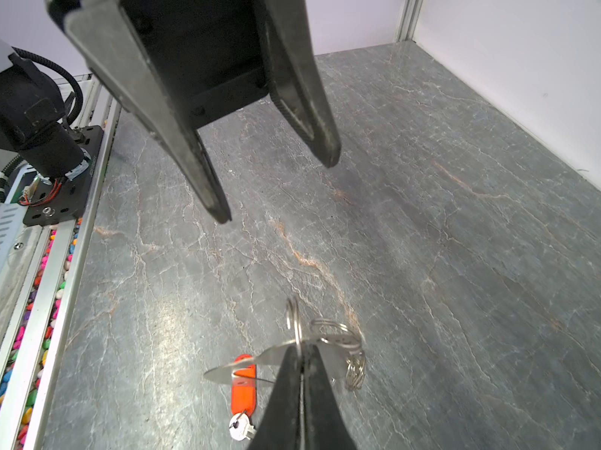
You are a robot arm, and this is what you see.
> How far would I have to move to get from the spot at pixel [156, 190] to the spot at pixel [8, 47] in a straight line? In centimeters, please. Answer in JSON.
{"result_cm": 20.3}
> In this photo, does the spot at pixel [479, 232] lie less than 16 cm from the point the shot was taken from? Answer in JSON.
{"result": false}
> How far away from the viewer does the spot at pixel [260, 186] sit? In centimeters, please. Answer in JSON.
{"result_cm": 37.8}
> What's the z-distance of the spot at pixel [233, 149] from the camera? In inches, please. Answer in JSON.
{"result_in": 16.7}
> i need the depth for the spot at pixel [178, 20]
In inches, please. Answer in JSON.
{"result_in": 4.0}
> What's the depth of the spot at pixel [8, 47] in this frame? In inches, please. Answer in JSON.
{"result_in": 10.8}
